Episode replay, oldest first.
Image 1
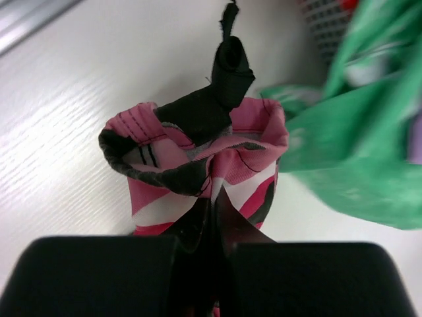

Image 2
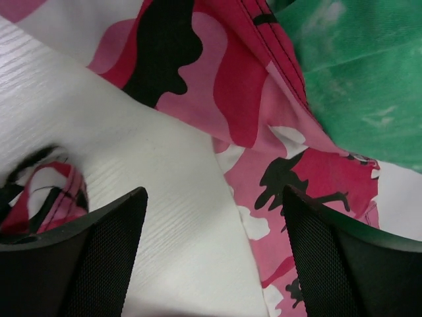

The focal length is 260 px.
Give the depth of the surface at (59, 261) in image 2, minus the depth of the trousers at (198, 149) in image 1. -8.4 cm
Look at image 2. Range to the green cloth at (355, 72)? ~15.1 cm
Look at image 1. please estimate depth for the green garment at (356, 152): ~17.5 cm
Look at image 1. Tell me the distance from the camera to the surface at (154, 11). ~23.6 cm
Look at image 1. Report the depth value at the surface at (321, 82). ~31.3 cm
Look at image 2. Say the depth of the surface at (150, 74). ~16.7 cm
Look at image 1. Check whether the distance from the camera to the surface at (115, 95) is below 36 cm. yes
